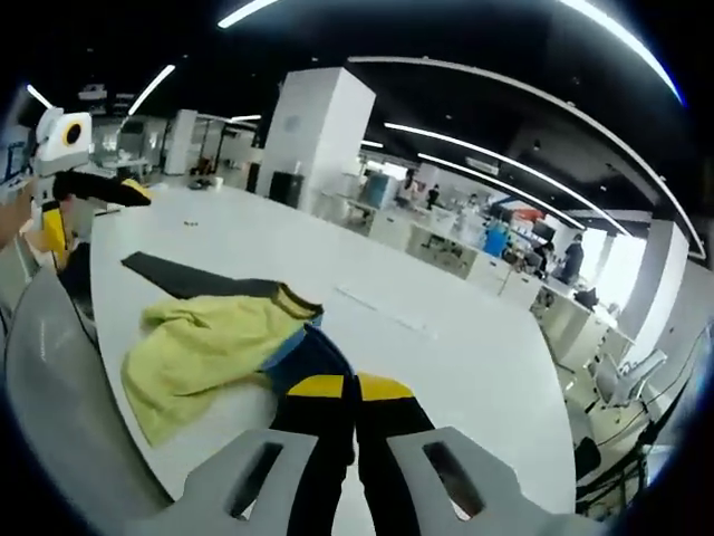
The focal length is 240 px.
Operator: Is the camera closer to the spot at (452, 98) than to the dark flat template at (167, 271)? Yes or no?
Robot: no
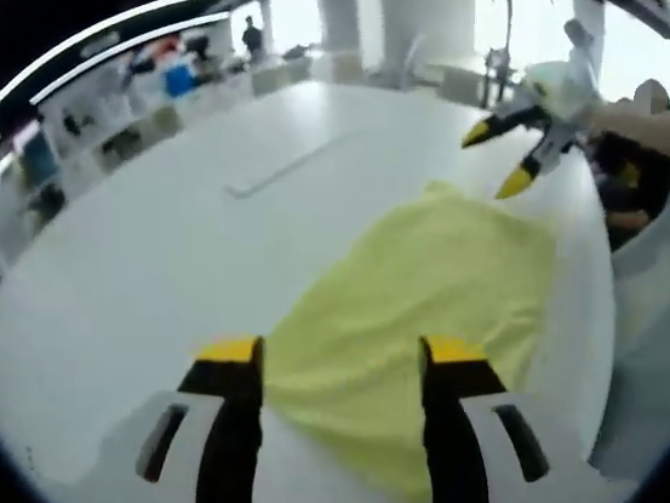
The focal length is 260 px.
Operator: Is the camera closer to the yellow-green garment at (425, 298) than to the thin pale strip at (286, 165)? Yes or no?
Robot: yes
